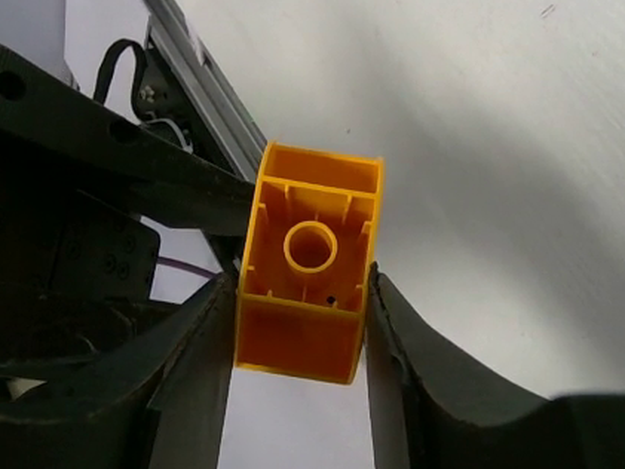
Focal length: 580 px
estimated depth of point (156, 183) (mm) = 176
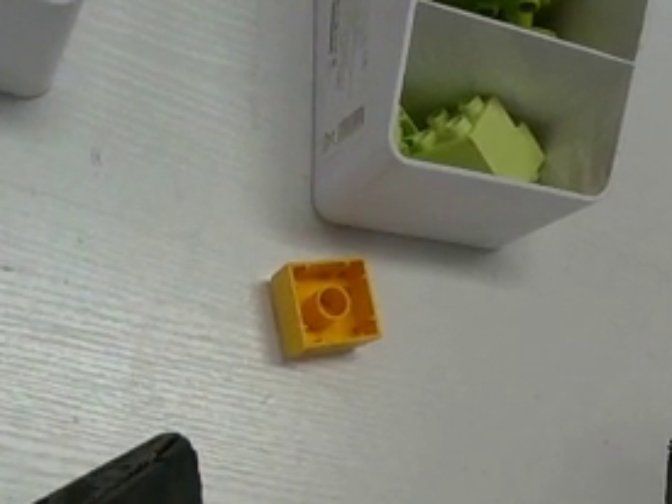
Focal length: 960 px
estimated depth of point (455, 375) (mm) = 392
